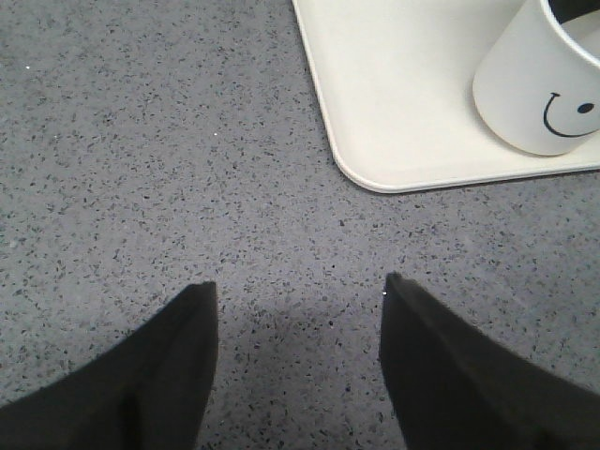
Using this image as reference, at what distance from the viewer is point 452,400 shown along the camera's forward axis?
0.080m

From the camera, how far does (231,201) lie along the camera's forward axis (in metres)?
0.272

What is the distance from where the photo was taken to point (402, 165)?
29.6 centimetres

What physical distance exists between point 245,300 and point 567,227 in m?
0.202

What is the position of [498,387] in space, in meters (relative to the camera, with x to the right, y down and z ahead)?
(0.030, 0.028, 0.070)

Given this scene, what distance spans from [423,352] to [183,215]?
19.6 cm

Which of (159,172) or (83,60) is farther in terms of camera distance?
(83,60)

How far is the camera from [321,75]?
0.327m

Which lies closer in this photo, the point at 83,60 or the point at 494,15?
the point at 83,60

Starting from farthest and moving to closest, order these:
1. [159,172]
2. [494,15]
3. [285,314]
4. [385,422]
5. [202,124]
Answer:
[494,15] > [202,124] > [159,172] > [285,314] > [385,422]

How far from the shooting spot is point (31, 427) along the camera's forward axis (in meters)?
0.061

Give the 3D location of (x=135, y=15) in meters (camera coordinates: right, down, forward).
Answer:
(-0.121, -0.138, 0.339)

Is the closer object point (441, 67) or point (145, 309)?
point (145, 309)

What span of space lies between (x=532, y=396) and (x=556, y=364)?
0.211m

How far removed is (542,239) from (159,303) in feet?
0.738

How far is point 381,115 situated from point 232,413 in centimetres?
20.6

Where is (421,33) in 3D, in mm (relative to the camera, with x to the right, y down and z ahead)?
(94, -133, 359)

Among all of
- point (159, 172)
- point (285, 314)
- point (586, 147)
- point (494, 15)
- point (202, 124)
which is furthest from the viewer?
point (494, 15)

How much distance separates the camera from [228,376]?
0.225 metres

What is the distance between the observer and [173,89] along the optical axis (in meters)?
0.309

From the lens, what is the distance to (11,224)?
252 millimetres

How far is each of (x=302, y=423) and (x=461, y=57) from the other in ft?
0.915

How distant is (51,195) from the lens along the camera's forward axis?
0.262 metres
